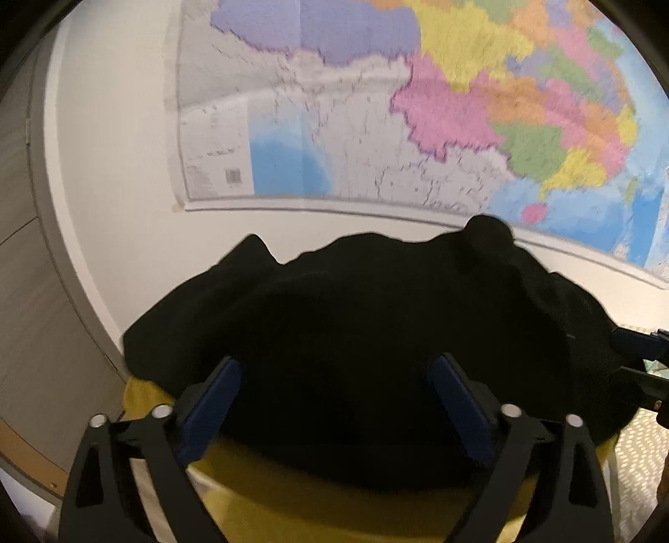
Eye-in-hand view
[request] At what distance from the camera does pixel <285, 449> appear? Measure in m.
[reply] 0.106 m
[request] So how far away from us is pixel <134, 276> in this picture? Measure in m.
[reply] 0.511 m
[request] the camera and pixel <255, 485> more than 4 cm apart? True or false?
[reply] true
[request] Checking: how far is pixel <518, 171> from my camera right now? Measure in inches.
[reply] 7.8 in
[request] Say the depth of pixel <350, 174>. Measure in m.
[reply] 0.261 m
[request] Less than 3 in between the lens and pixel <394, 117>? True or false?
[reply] false
